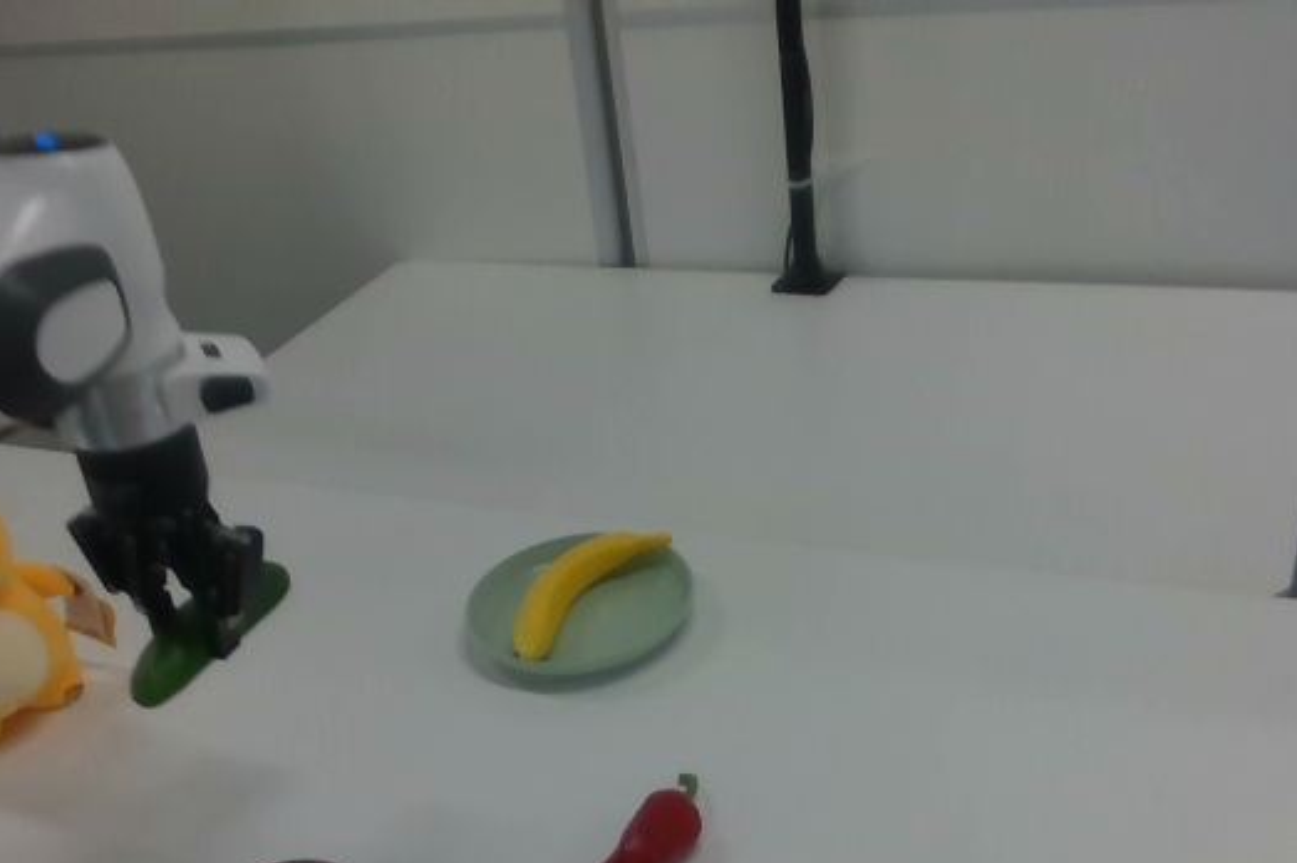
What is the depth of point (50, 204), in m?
0.808
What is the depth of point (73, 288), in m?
0.794
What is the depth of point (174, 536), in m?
0.971
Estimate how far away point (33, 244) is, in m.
0.795
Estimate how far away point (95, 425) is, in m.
0.895
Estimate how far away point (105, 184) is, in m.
0.834
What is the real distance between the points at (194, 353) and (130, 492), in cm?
9.5
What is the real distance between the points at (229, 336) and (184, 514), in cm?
11.7
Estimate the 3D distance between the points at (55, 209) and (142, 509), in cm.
20.0
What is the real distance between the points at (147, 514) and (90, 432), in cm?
6.5
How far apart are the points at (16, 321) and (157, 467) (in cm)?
16.9
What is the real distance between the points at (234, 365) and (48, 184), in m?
0.156
